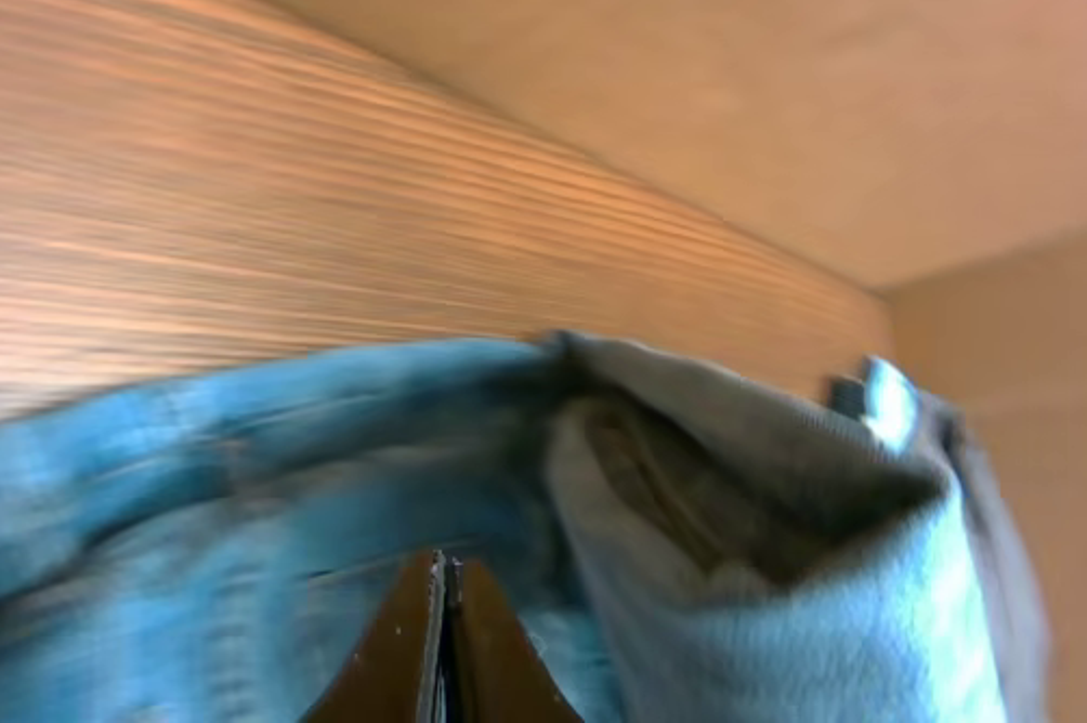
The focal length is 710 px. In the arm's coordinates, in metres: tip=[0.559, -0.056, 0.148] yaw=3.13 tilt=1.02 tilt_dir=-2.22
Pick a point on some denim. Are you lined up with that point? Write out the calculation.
Denim: at (111, 559)
Where the gripper would land if lowered straight down: (83, 560)
Error right in the image ≈ 0.008 m
Error up in the image ≈ 0.000 m
Image right, in the arm's axes = (cos(yaw), sin(yaw)) = (cos(3.13), sin(3.13)) = (-1.000, 0.012)
Image up, in the arm's axes = (-sin(yaw), cos(yaw)) = (-0.012, -1.000)
Move = error right · image right + error up · image up = 0.008 · (-1.000, 0.012) + 0.000 · (-0.012, -1.000) = (-0.008, 0.000) m
Target = tip + move = (0.559, -0.056) + (-0.008, 0.000) = (0.551, -0.056) m
Length of the move = √((-0.008)² + 0.000²) = 0.008 m
Lined up (within 0.02 m)? 0.008 < 0.02, so yes
